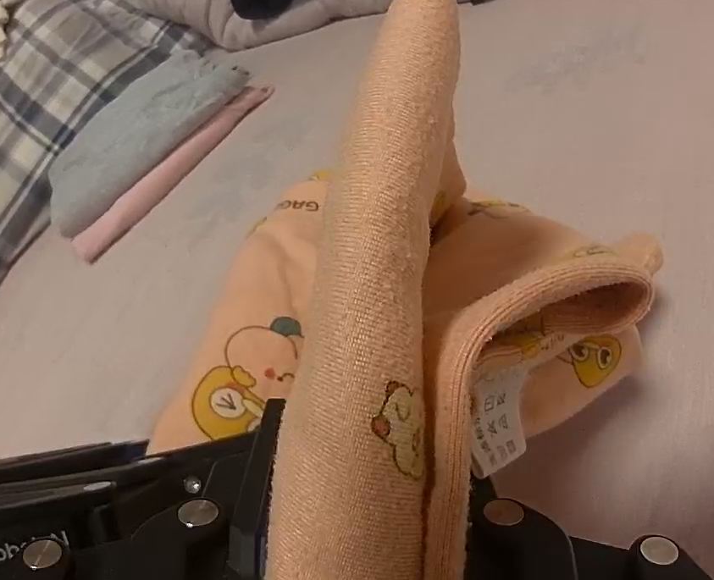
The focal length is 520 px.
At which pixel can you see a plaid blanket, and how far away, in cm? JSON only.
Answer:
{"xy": [44, 74], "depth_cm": 57.7}

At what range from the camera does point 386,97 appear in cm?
8.4

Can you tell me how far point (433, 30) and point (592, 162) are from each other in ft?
0.584

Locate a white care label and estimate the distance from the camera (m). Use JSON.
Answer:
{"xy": [497, 422], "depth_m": 0.120}

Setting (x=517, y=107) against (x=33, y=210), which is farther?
(x=33, y=210)

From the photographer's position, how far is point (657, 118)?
231 millimetres

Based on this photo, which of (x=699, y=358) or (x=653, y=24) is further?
(x=653, y=24)

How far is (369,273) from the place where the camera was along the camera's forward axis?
77 mm

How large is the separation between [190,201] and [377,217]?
1.190 feet

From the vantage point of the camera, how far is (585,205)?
21.7cm

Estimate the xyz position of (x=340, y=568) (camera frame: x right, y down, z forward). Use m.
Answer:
(-0.002, 0.038, 0.064)

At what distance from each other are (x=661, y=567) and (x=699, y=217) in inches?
6.75

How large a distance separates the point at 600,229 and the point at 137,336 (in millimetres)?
275

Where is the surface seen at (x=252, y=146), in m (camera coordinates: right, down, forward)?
(-0.086, -0.119, 0.419)

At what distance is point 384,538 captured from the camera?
2.63 inches

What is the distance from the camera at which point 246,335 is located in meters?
0.142

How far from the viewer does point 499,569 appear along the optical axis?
0.070 metres

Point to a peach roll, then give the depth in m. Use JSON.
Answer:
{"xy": [383, 227], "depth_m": 0.079}

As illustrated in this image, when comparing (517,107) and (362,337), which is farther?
(517,107)

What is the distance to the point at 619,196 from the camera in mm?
211
